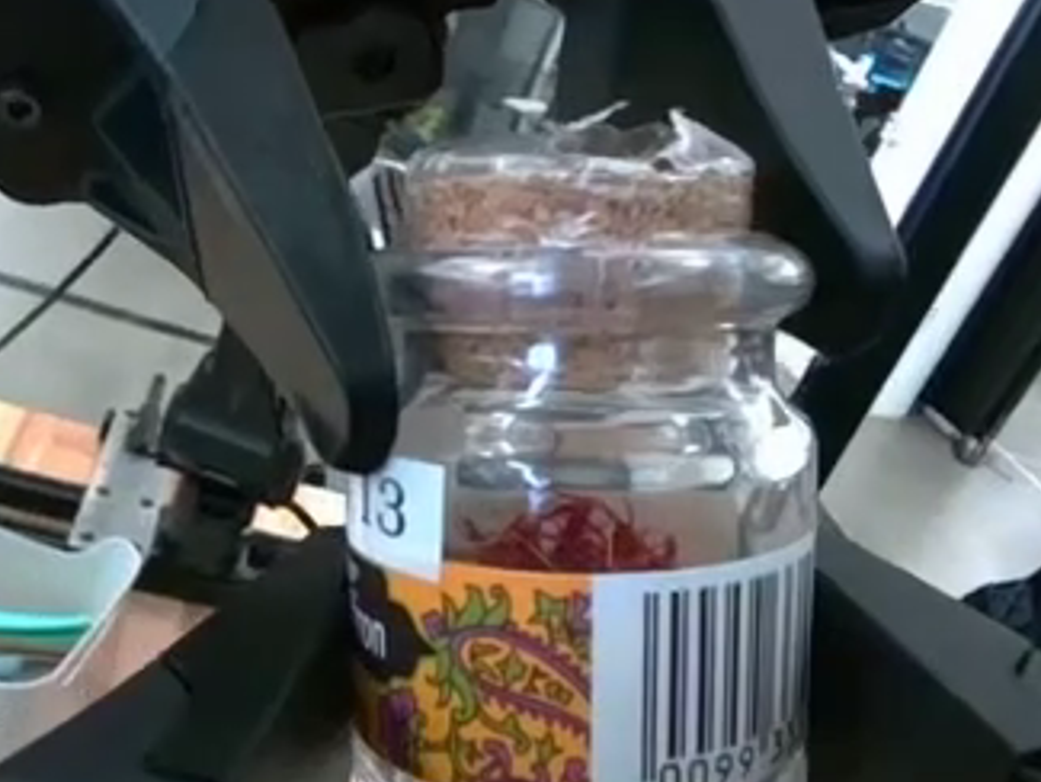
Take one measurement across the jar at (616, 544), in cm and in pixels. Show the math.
Real size: about 3.6 cm
Endpoints: (350, 544), (811, 544)
Apparent size = 811 - 350 = 461 px
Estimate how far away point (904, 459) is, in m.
4.07
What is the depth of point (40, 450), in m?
0.76
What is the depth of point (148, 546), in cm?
67.6
